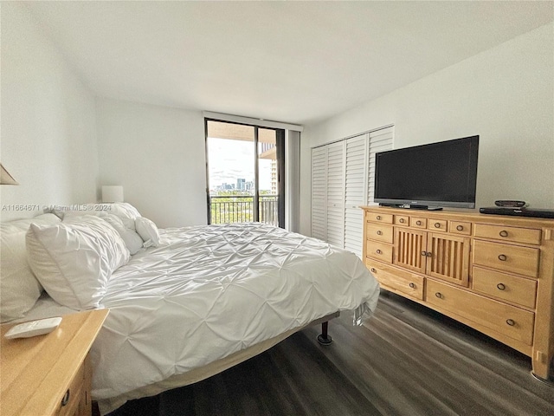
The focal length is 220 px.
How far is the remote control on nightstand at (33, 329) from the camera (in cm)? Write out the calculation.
Opposite edges: (4, 334), (60, 323)
True size ≈ 20.0 cm
Size in pixels = √((60 - 4)² + (334 - 323)²) = 57 px
Depth = focal length · true size / size in pixels = 220 · 20.0 / 57 = 77.2 cm
